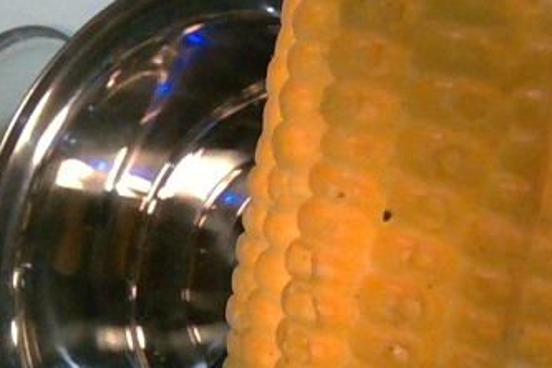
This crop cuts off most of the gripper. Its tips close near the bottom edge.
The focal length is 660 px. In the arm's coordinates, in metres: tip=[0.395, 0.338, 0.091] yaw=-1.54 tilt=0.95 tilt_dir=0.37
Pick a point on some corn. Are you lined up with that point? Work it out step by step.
Corn: pixel (481, 227)
Going straight down, the gripper lands at: (398, 364)
Offset right in the image ≈ 0.023 m
Offset up in the image ≈ 0.006 m
Image right, in the arm's axes = (cos(yaw), sin(yaw)) = (cos(-1.54), sin(-1.54)) = (0.031, -1.000)
Image up, in the arm's axes = (-sin(yaw), cos(yaw)) = (1.000, 0.031)
Move = offset right × image right + offset up × image up = 0.023 × (0.031, -1.000) + 0.006 × (1.000, 0.031) = (0.007, -0.023) m
Goal = tip + move = (0.395, 0.338) + (0.007, -0.023) = (0.402, 0.315) m
Length of the move = √(0.007² + (-0.023)²) = 0.024 m
Lined up (within 0.02 m)? 0.024 ≥ 0.02, so no
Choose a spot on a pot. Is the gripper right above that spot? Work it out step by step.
Pot: pixel (100, 257)
Going straight down, the gripper lands at: (398, 364)
Offset right in the image ≈ -0.226 m
Offset up in the image ≈ 0.085 m
Image right, in the arm's axes = (cos(yaw), sin(yaw)) = (cos(-1.54), sin(-1.54)) = (0.031, -1.000)
Image up, in the arm's axes = (-sin(yaw), cos(yaw)) = (1.000, 0.031)
Move = offset right × image right + offset up × image up = -0.226 × (0.031, -1.000) + 0.085 × (1.000, 0.031) = (0.078, 0.229) m
Goal = tip + move = (0.395, 0.338) + (0.078, 0.229) = (0.473, 0.567) m
Length of the move = √(0.078² + 0.229²) = 0.242 m
Lined up (within 0.02 m)? 0.242 ≥ 0.02, so no
